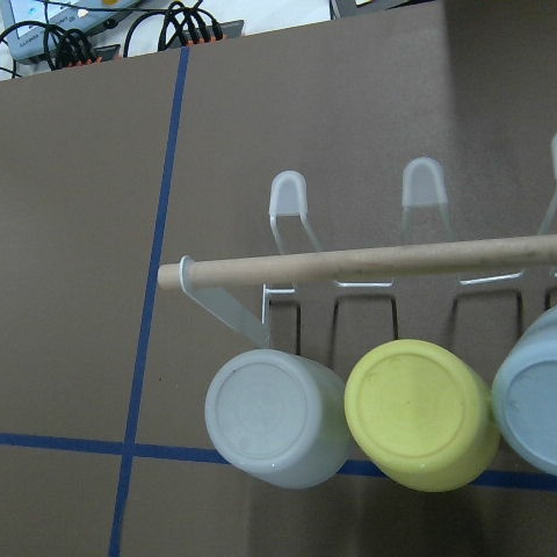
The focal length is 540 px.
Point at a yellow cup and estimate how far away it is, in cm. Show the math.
Pixel: (417, 406)
Opposite edges: (375, 461), (468, 368)
Size in the image = sqrt((468 - 375)^2 + (461 - 368)^2) = 132 px
Actual size ≈ 5.6 cm
Depth = focal length * actual size / size in the image = 540 * 5.6 / 132 = 22.9 cm
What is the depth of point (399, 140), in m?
0.45
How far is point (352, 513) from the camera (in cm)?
36.7
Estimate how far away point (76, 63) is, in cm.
69.4
